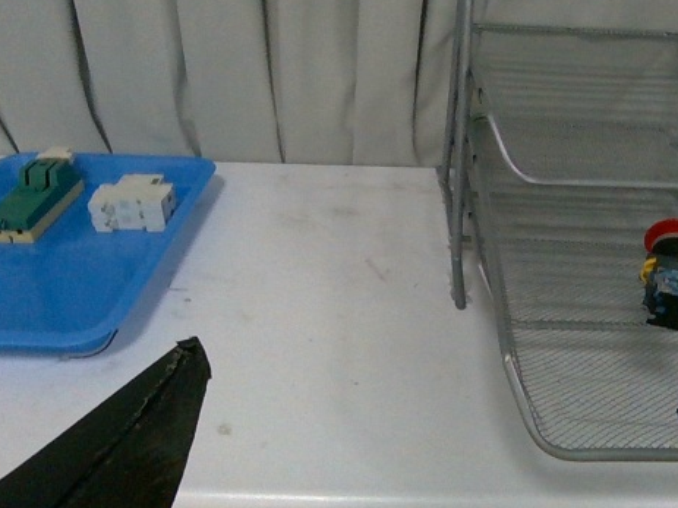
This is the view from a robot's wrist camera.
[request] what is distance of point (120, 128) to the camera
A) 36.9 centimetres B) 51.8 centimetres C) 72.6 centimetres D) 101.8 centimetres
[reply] C
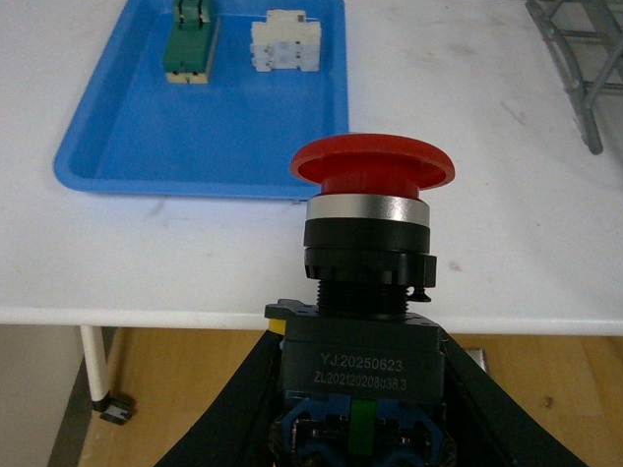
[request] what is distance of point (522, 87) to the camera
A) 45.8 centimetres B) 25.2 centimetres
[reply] A
